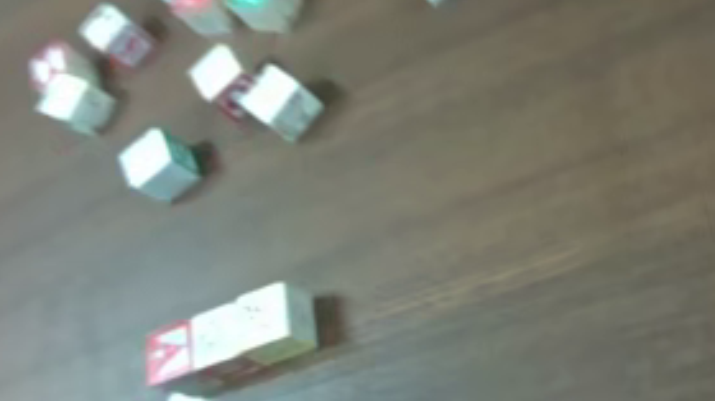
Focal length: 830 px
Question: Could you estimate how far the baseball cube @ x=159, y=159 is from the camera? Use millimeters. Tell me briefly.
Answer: 502 mm.

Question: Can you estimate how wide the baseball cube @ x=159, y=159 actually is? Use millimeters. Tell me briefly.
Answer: Close to 42 mm.

